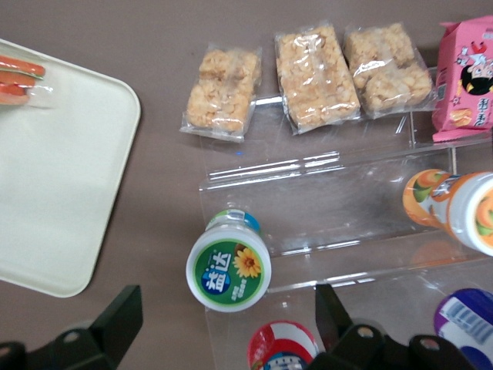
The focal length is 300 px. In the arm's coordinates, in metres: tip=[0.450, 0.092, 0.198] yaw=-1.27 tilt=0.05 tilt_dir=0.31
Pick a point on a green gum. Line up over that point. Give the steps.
Green gum: at (228, 272)
Going straight down, the gripper lands at: (234, 265)
Error right in the picture ≈ -0.004 m
Error up in the picture ≈ -0.005 m
Picture right, in the arm's axes = (cos(yaw), sin(yaw)) = (cos(-1.27), sin(-1.27)) = (0.296, -0.955)
Picture up, in the arm's axes = (-sin(yaw), cos(yaw)) = (0.955, 0.296)
Move = error right * picture right + error up * picture up = -0.004 * (0.296, -0.955) + (-0.005) * (0.955, 0.296) = (-0.006, 0.002) m
New position = tip + move = (0.450, 0.092) + (-0.006, 0.002) = (0.444, 0.094) m
Length of the move = sqrt((-0.006)^2 + 0.002^2) = 0.006 m
Lined up to begin with (within 0.02 m)? 0.006 < 0.02, so yes
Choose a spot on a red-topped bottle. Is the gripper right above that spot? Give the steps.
Red-topped bottle: at (283, 348)
Going straight down, the gripper lands at: (234, 265)
Error right in the picture ≈ 0.030 m
Error up in the picture ≈ -0.052 m
Picture right, in the arm's axes = (cos(yaw), sin(yaw)) = (cos(-1.27), sin(-1.27)) = (0.296, -0.955)
Picture up, in the arm's axes = (-sin(yaw), cos(yaw)) = (0.955, 0.296)
Move = error right * picture right + error up * picture up = 0.030 * (0.296, -0.955) + (-0.052) * (0.955, 0.296) = (-0.041, -0.044) m
New position = tip + move = (0.450, 0.092) + (-0.041, -0.044) = (0.409, 0.048) m
Length of the move = sqrt((-0.041)^2 + (-0.044)^2) = 0.060 m
Lined up (within 0.02 m)? 0.060 >= 0.02, so no
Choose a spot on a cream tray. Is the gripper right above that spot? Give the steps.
Cream tray: at (53, 176)
Going straight down, the gripper lands at: (234, 265)
Error right in the picture ≈ -0.225 m
Error up in the picture ≈ 0.051 m
Picture right, in the arm's axes = (cos(yaw), sin(yaw)) = (cos(-1.27), sin(-1.27)) = (0.296, -0.955)
Picture up, in the arm's axes = (-sin(yaw), cos(yaw)) = (0.955, 0.296)
Move = error right * picture right + error up * picture up = -0.225 * (0.296, -0.955) + 0.051 * (0.955, 0.296) = (-0.018, 0.230) m
New position = tip + move = (0.450, 0.092) + (-0.018, 0.230) = (0.432, 0.322) m
Length of the move = sqrt((-0.018)^2 + 0.230^2) = 0.231 m
Lined up (within 0.02 m)? 0.231 >= 0.02, so no
